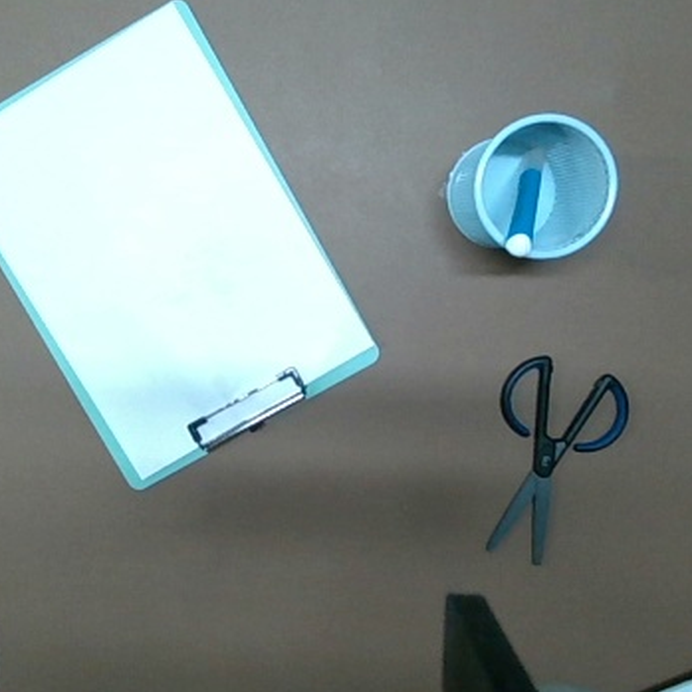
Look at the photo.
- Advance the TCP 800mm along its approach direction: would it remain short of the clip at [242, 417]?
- No
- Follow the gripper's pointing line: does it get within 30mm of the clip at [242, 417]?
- No
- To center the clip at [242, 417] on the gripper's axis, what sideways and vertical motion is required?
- Left: 11mm, down: 54mm
